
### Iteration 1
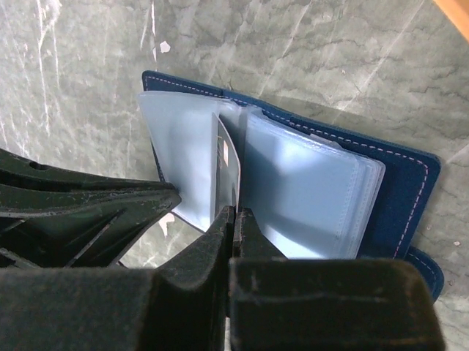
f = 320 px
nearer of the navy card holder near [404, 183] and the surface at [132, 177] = The navy card holder near [404, 183]
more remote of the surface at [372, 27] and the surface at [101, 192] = The surface at [101, 192]

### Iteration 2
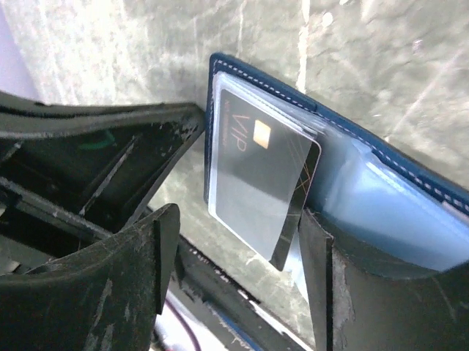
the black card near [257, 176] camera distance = 151 mm
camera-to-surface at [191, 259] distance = 305 mm

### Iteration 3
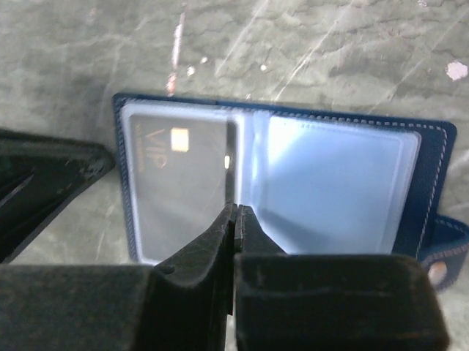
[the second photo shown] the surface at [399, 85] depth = 96 mm
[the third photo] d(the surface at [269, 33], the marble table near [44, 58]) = 128 mm
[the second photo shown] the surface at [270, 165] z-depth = 141 mm
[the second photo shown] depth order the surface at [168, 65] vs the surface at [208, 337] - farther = The surface at [208, 337]
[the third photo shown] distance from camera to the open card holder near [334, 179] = 145 mm
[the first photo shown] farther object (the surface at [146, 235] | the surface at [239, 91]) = The surface at [146, 235]
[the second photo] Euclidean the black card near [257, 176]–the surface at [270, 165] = 12 mm
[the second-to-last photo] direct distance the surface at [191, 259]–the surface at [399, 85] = 253 mm
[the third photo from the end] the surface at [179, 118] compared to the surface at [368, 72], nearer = The surface at [368, 72]
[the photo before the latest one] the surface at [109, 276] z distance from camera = 79 mm
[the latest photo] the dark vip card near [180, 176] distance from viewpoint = 172 mm
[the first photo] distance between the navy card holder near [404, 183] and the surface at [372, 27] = 56 mm
